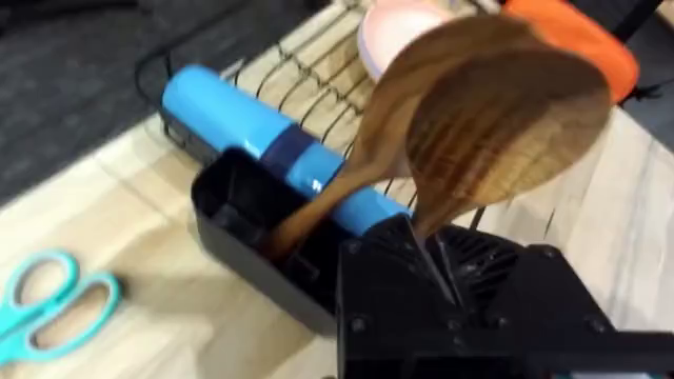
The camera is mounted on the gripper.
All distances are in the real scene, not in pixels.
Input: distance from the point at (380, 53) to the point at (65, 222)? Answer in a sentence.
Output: The segment joining the point at (380, 53) and the point at (65, 222) has a length of 37 cm.
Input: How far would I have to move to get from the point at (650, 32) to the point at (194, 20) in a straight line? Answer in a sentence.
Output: The point at (194, 20) lies at a distance from the point at (650, 32) of about 184 cm.
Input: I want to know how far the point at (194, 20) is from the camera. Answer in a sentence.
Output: The z-distance from the camera to the point at (194, 20) is 141 cm.
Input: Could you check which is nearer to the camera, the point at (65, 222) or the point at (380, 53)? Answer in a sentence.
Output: Looking at the point at (65, 222) and the point at (380, 53), the camera sits closer to the point at (65, 222).
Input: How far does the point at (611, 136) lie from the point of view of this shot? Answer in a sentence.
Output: The point at (611, 136) lies at roughly 61 cm from the camera.
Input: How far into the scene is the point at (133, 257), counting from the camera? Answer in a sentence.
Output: The range from the camera to the point at (133, 257) is 32 cm.
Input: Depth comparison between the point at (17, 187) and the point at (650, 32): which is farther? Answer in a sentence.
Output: Of the point at (17, 187) and the point at (650, 32), the one farther from the camera is the point at (650, 32).
